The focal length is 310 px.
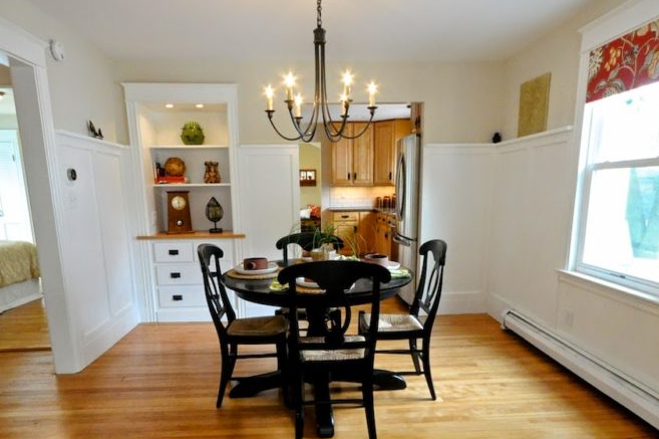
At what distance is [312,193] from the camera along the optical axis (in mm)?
6931

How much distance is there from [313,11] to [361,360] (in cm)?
220

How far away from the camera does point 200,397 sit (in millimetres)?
2098

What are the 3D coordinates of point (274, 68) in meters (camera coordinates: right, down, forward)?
(-0.52, -1.46, 2.95)

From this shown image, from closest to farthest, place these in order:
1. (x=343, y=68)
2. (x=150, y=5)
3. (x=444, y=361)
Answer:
(x=150, y=5), (x=444, y=361), (x=343, y=68)

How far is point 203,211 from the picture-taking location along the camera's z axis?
338 centimetres

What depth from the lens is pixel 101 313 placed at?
8.86 feet

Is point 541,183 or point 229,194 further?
point 229,194

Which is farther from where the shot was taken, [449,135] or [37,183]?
[449,135]

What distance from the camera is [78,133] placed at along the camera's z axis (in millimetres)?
2491

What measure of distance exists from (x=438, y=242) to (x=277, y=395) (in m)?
1.47

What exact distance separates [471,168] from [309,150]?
14.0 ft

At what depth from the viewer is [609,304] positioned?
6.12 feet

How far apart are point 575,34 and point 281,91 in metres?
2.50

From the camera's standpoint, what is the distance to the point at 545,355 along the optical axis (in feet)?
7.87

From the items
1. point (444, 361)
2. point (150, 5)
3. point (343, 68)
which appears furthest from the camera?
point (343, 68)

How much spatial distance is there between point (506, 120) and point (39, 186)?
12.6ft

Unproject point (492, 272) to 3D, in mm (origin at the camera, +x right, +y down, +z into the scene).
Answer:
(1696, 540, 3120)

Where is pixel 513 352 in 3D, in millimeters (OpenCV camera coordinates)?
(1493, 1063, 2468)

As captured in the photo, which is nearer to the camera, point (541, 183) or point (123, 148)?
point (541, 183)

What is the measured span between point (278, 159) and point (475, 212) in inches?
82.1

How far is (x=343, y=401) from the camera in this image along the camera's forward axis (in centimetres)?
159

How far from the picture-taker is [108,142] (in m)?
2.77
